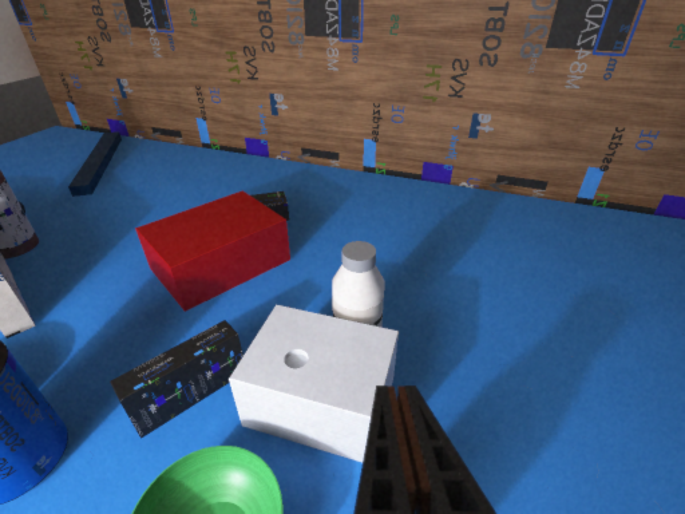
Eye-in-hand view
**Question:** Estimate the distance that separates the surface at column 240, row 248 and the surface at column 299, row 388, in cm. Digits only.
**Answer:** 22

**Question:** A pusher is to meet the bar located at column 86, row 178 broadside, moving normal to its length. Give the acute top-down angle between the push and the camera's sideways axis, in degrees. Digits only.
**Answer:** 14

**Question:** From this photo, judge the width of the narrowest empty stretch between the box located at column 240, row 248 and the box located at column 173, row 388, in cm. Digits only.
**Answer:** 10

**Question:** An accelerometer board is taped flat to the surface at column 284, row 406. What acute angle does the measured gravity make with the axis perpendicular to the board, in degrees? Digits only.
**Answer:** 90

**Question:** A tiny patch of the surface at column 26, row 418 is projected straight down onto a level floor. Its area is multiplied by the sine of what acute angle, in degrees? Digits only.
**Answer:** 0

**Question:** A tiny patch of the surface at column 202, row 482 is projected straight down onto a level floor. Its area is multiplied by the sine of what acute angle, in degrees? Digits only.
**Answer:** 50

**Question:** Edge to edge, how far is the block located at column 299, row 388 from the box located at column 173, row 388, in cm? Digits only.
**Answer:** 2

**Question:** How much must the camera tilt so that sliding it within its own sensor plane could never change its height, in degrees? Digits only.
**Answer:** 54

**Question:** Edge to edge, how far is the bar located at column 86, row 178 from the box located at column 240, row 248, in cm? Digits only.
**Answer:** 28

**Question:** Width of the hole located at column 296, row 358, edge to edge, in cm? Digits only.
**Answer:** 2

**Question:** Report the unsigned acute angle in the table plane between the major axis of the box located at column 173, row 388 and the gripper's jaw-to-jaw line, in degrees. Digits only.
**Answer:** 43

